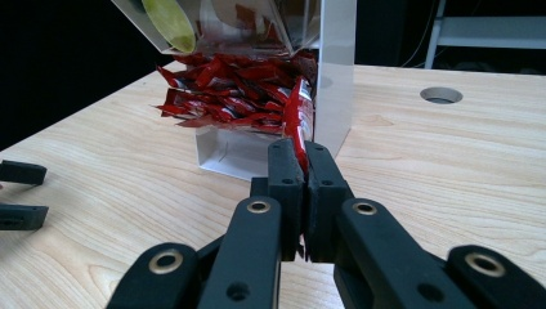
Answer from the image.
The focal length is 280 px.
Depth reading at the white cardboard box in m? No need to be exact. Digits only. 0.32
